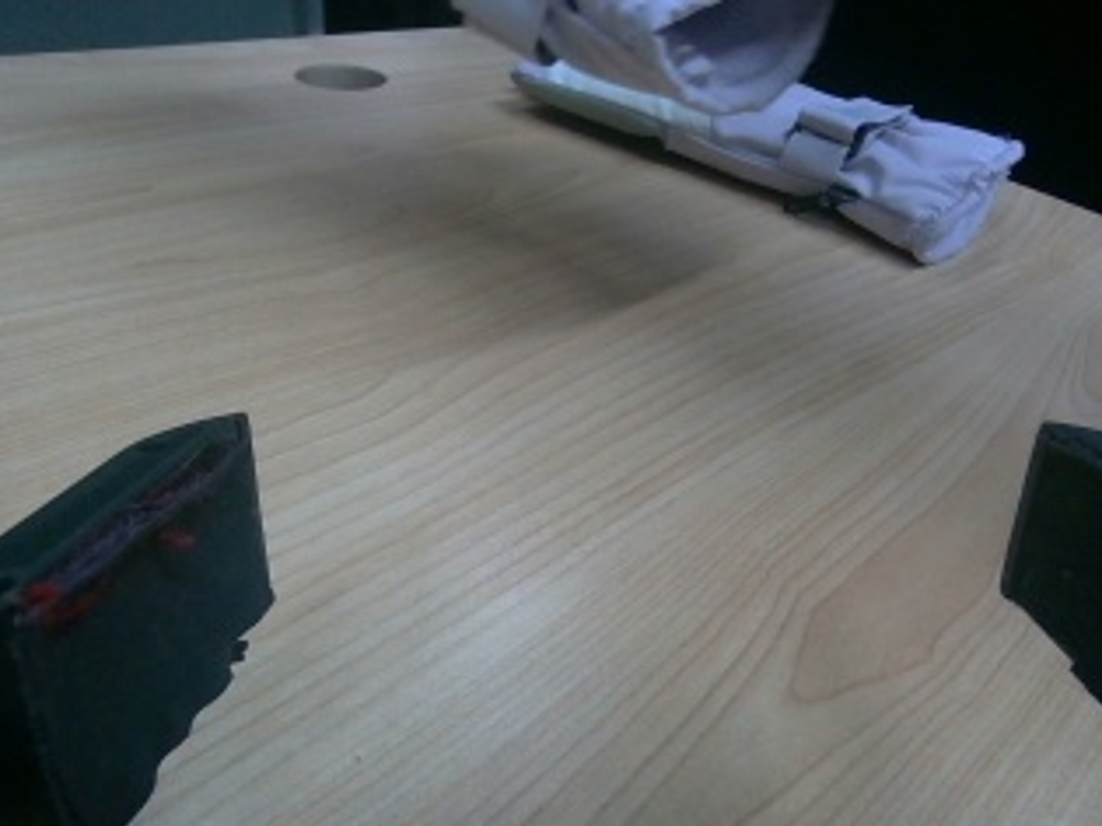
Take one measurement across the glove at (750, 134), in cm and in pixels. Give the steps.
True span ≈ 23.6 cm
Edges: (518, 64), (986, 206)
Apparent span = √((986 - 518)² + (206 - 64)²) = 489 px
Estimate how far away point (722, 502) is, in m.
0.19
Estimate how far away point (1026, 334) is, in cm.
27.8
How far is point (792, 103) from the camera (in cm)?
34.0
